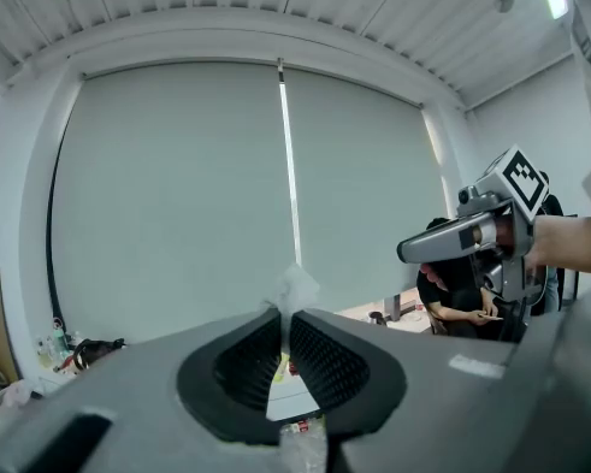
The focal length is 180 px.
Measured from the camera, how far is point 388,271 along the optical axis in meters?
1.311

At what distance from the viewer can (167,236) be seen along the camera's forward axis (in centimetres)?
87.3

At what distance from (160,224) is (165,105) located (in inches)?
32.66

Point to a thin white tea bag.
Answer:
[291,283]

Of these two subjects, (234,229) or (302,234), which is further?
(302,234)

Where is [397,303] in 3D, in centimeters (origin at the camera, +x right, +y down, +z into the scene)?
(85.3, 56.7, 139.3)

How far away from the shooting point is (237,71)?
1015mm

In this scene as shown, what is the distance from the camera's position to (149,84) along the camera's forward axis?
2.690ft

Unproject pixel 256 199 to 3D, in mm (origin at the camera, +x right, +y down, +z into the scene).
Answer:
(-224, -218, 1028)

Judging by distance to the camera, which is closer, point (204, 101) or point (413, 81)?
point (204, 101)

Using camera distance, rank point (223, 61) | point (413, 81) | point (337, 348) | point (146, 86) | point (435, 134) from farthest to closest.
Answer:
point (435, 134)
point (413, 81)
point (223, 61)
point (146, 86)
point (337, 348)

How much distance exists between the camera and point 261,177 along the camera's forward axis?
1.041 m

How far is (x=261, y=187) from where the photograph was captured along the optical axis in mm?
1039

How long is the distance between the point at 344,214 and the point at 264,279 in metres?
0.673

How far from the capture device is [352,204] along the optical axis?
4.049 feet

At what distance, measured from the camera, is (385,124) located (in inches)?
56.46

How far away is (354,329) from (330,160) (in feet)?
4.183

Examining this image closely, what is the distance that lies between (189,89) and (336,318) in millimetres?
1541
